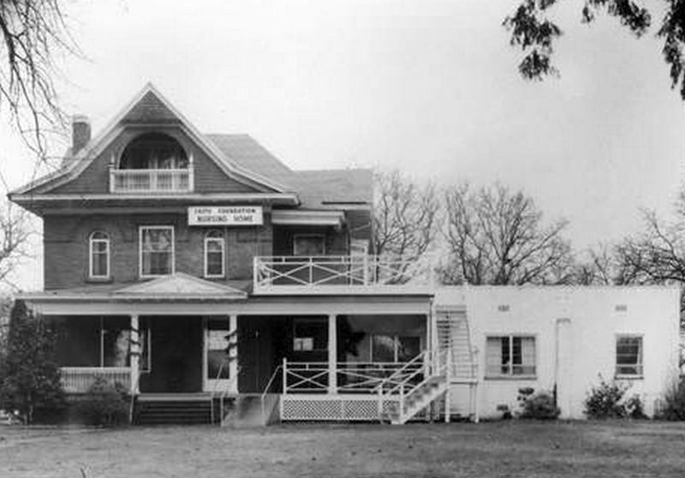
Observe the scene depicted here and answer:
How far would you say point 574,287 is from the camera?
3403cm

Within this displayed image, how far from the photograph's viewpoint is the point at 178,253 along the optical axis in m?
34.2

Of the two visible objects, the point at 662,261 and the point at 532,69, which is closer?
the point at 532,69

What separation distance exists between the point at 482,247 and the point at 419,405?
44.1m

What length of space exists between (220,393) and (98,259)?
6273mm

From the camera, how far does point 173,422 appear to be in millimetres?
30562

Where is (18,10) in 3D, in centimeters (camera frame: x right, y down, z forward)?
(-293, -206, 996)

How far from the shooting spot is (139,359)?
33.6m

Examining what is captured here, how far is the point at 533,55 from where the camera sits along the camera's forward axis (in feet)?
36.0

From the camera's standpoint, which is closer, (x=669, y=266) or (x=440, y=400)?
(x=440, y=400)

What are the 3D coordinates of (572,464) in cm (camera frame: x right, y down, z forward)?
(377, 370, 1803)

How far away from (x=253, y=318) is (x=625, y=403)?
38.5 feet

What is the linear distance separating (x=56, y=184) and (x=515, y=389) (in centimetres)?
1538

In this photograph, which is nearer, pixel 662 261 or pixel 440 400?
pixel 440 400

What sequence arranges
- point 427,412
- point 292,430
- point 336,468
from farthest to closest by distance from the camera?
point 427,412
point 292,430
point 336,468

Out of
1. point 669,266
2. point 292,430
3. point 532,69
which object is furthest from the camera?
point 669,266

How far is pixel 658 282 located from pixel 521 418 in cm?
3030

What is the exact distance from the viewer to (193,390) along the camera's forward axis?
111ft

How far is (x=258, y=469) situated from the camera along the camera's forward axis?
17312 mm

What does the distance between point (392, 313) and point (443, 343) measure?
251cm

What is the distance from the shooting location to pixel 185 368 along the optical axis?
112 ft

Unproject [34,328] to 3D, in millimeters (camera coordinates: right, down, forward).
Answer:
(-8532, 2480, 30516)

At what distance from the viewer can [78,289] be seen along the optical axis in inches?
1318
